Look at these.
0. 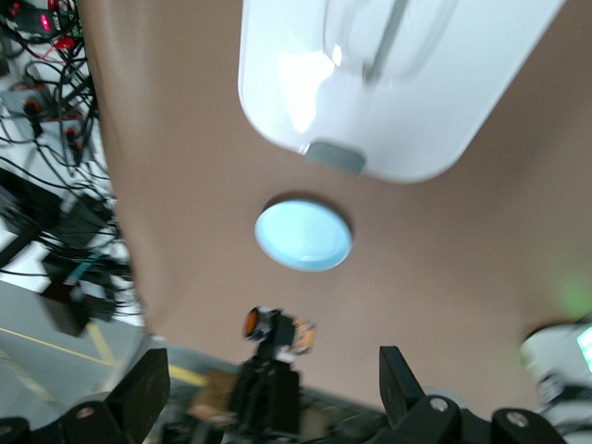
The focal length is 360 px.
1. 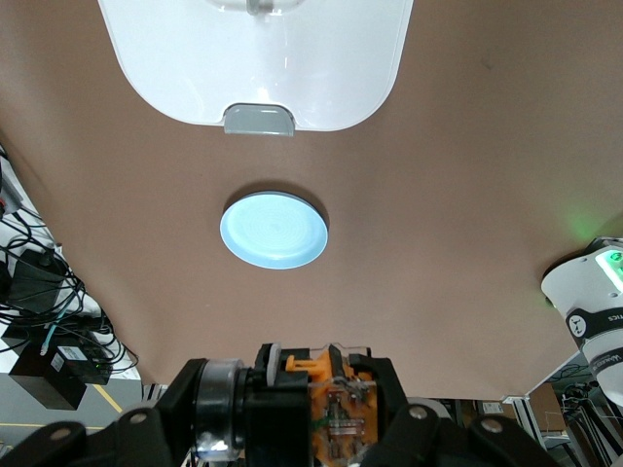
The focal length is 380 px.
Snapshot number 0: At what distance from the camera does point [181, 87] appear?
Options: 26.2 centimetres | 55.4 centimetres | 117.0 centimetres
55.4 centimetres
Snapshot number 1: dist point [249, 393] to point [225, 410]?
1.0 centimetres
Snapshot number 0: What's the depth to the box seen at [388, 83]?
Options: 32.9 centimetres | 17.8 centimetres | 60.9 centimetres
32.9 centimetres
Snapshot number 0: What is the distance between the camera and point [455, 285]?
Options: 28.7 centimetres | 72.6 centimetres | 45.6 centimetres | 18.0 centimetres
72.6 centimetres
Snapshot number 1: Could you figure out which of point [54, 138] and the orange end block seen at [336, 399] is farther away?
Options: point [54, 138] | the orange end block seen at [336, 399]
point [54, 138]
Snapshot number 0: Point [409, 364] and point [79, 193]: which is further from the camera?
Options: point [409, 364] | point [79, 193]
point [409, 364]
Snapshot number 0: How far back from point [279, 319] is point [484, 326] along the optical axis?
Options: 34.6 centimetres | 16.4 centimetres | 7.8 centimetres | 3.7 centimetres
34.6 centimetres
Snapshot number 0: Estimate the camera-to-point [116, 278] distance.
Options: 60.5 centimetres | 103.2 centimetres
103.2 centimetres
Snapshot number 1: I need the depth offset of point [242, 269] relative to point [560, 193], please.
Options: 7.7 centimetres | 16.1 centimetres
16.1 centimetres
